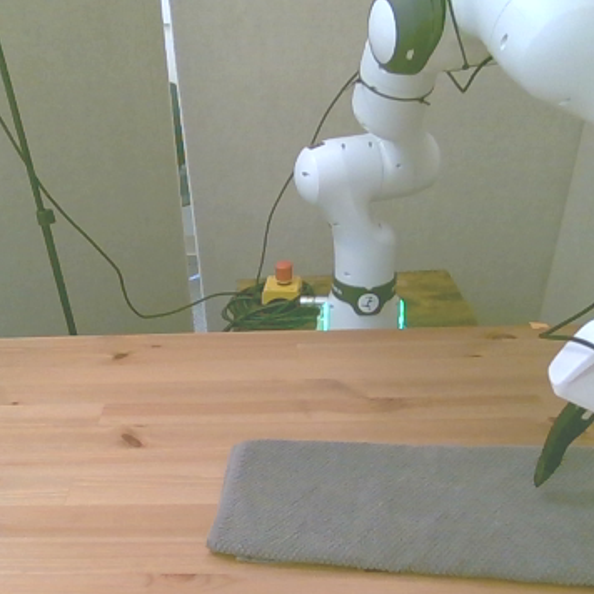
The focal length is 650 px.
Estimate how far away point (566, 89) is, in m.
0.64
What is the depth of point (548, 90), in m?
0.65
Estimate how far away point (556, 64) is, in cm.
62.2
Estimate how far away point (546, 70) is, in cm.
63.0
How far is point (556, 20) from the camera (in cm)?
60.3
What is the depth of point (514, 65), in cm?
65.1
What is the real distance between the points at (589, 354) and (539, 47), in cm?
30.4
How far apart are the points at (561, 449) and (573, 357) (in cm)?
9.9
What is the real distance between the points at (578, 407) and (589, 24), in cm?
35.3
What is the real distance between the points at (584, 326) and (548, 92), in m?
0.25
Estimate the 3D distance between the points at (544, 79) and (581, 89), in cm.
3.7
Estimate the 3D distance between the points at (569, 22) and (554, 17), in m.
0.01
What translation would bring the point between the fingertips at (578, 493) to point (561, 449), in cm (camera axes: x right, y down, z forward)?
-3.1, -4.6, -3.3
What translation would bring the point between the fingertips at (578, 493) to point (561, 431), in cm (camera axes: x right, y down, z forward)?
-3.1, -6.3, -3.2
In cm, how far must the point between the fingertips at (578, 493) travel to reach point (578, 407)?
10.6
